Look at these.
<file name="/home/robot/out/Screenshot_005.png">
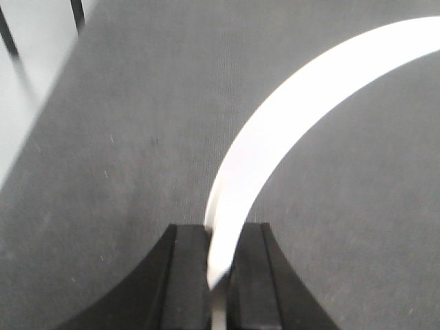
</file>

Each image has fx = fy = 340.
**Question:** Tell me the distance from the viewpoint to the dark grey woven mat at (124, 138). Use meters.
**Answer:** 0.387 meters

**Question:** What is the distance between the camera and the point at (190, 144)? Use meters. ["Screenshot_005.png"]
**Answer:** 0.387 meters

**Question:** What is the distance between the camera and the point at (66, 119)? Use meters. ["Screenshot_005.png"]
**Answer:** 0.400 meters

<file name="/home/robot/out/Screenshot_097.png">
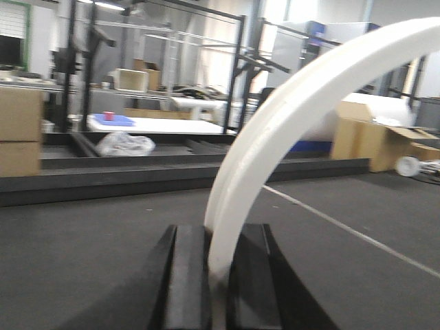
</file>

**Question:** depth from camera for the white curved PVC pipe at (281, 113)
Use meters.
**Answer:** 0.098 meters

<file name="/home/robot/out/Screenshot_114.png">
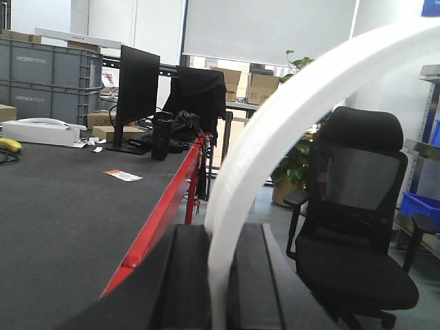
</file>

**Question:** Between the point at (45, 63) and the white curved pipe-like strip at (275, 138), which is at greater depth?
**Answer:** The point at (45, 63)

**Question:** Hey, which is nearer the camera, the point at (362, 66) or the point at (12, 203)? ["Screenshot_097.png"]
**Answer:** The point at (362, 66)

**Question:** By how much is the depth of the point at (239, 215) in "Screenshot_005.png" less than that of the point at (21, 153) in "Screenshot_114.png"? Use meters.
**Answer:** 1.228 meters

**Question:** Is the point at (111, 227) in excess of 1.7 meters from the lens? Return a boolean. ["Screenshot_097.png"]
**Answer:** False

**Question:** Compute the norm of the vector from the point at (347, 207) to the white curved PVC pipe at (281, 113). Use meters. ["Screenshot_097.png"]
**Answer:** 1.175 meters

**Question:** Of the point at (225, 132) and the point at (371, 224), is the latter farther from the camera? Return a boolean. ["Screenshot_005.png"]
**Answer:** False

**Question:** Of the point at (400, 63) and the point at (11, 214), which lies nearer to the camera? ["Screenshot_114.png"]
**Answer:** The point at (400, 63)

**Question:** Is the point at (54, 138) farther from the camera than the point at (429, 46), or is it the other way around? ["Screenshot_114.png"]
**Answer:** The point at (54, 138)

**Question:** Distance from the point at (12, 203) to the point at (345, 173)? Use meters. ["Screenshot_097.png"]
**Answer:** 1.330 meters

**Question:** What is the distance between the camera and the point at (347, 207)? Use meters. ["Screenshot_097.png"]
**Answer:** 1.166 meters

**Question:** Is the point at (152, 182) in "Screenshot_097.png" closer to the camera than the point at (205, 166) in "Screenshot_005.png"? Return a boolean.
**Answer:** False

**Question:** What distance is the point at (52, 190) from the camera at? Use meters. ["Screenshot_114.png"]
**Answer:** 0.961 meters

